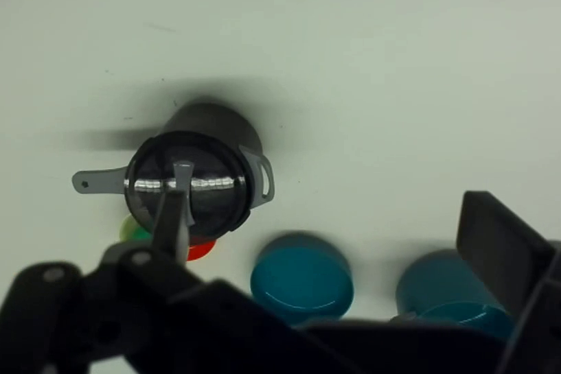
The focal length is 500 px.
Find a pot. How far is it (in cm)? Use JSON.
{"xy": [209, 119], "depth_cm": 46.8}
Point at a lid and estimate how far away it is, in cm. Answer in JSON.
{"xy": [217, 206], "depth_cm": 45.9}
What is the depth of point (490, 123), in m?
0.474
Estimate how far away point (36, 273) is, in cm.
10.7
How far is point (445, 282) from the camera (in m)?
0.495
